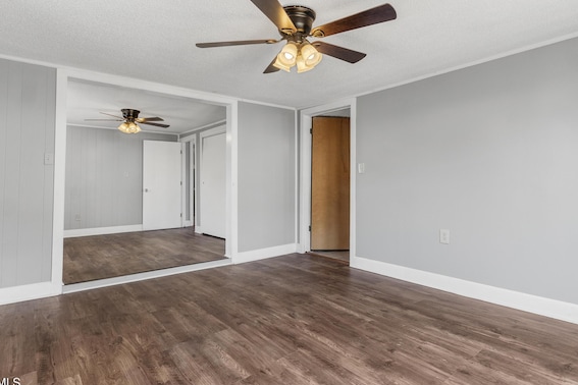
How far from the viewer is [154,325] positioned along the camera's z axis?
240 centimetres

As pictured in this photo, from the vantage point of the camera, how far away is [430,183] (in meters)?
3.27

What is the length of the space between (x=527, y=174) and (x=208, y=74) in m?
3.19

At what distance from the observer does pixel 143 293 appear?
10.2ft

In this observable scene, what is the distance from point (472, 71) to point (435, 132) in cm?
65

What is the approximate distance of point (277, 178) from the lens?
4.73 meters

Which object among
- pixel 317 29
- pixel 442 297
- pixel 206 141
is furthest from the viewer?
pixel 206 141

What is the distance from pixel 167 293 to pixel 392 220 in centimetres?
256

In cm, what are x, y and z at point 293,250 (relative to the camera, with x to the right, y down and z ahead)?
(7, 90, 488)

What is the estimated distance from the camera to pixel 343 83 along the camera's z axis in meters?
3.51

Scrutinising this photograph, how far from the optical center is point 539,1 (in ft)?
6.30

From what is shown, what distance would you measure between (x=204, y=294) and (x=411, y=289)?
209 cm

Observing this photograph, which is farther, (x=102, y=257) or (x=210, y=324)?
(x=102, y=257)

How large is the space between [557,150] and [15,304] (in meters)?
4.82

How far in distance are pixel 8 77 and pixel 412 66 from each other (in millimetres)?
3793

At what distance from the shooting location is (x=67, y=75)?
3101mm

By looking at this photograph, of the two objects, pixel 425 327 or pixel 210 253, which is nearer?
pixel 425 327

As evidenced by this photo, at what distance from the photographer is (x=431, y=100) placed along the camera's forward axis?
324cm

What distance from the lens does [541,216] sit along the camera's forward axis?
100 inches

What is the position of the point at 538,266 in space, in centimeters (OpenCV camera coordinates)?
(209, 62, 257)

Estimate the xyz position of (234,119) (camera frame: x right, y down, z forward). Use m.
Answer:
(-0.74, -1.01, 4.26)

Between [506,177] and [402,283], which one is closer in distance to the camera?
[506,177]

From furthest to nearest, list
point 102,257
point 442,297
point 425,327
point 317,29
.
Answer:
point 102,257
point 442,297
point 425,327
point 317,29
